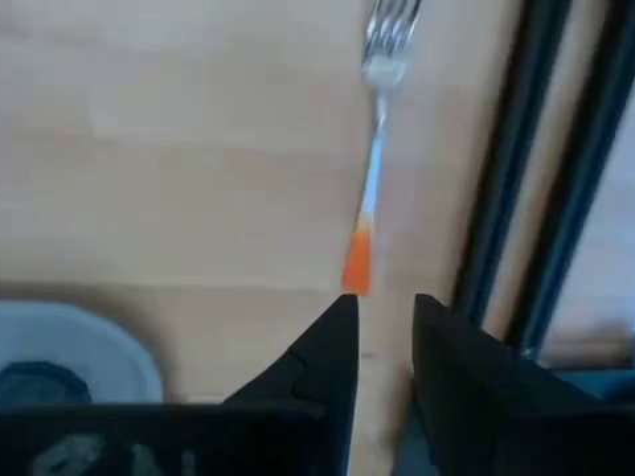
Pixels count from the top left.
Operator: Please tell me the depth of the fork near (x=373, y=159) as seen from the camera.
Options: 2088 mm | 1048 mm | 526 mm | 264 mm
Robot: 264 mm
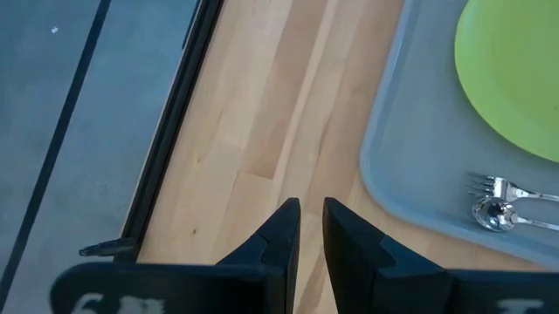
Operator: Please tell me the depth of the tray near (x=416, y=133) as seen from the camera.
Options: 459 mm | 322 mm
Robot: 322 mm
